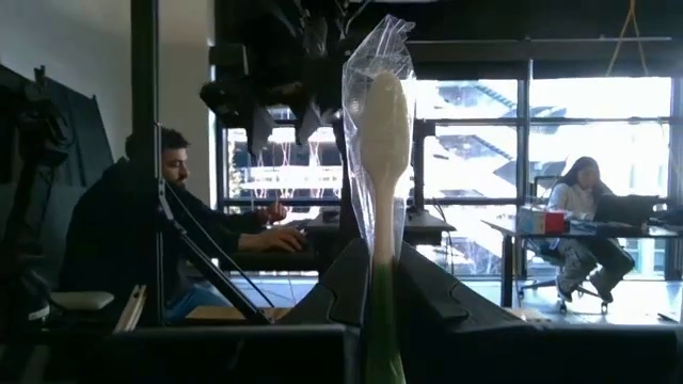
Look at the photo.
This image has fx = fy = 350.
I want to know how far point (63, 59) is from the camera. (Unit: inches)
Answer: Around 99.5 inches
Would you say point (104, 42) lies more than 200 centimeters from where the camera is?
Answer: Yep
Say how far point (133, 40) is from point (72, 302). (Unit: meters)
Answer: Around 0.533 meters
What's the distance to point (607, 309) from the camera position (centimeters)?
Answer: Around 276.3 centimeters
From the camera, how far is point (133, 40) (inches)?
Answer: Around 22.7 inches
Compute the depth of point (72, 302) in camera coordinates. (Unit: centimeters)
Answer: Around 69.2 centimeters
